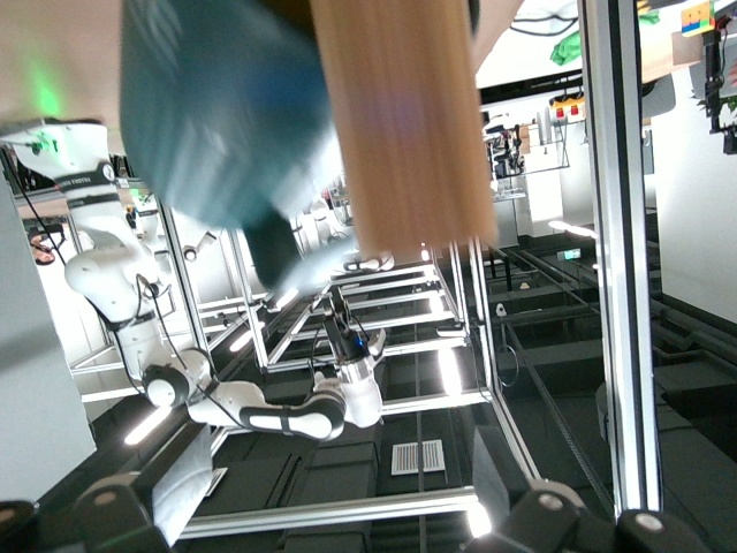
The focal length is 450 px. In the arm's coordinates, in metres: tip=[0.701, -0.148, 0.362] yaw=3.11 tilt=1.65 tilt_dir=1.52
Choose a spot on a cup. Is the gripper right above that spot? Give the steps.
Cup: pixel (207, 104)
Going straight down, the gripper lands at: (297, 255)
Error right in the image: about -0.008 m
Error up in the image: about 0.029 m
Image right, in the arm's axes = (cos(yaw), sin(yaw)) = (cos(3.11), sin(3.11)) = (-1.000, 0.032)
Image up, in the arm's axes = (-sin(yaw), cos(yaw)) = (-0.032, -1.000)
Move = error right * image right + error up * image up = -0.008 * (-1.000, 0.032) + 0.029 * (-0.032, -1.000) = (0.007, -0.029) m
New position = tip + move = (0.701, -0.148) + (0.007, -0.029) = (0.708, -0.177) m
Length of the move = sqrt(0.007^2 + (-0.029)^2) = 0.030 m
Lined up (within 0.02 m)? 0.030 >= 0.02, so no
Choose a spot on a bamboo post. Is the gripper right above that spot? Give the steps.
Bamboo post: pixel (403, 114)
Going straight down, the gripper lands at: (297, 255)
Error right in the image: about 0.036 m
Error up in the image: about 0.084 m
Image right, in the arm's axes = (cos(yaw), sin(yaw)) = (cos(3.11), sin(3.11)) = (-1.000, 0.032)
Image up, in the arm's axes = (-sin(yaw), cos(yaw)) = (-0.032, -1.000)
Move = error right * image right + error up * image up = 0.036 * (-1.000, 0.032) + 0.084 * (-0.032, -1.000) = (-0.039, -0.083) m
New position = tip + move = (0.701, -0.148) + (-0.039, -0.083) = (0.662, -0.231) m
Length of the move = sqrt((-0.039)^2 + (-0.083)^2) = 0.092 m
Lined up (within 0.02 m)? 0.092 >= 0.02, so no
